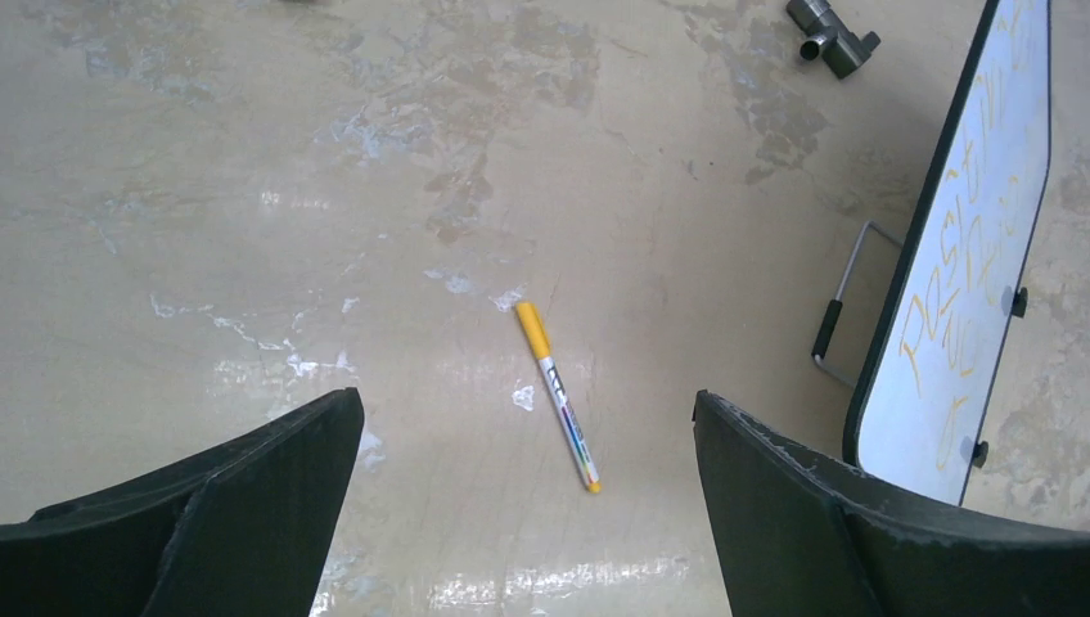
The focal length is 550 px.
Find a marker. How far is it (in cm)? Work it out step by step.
Pixel: (527, 311)
Edges: (523, 302), (598, 491)
Span in pixels = sqrt((598 - 523)^2 + (491 - 302)^2) = 203 px
Real span: about 14.2 cm
Depth = focal length * real span / span in pixels = 550 * 14.2 / 203 = 38.5 cm
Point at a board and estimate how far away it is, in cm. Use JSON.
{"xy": [920, 395], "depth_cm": 30.9}
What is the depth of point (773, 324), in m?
0.455
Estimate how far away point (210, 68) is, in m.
0.363
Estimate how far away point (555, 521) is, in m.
0.379
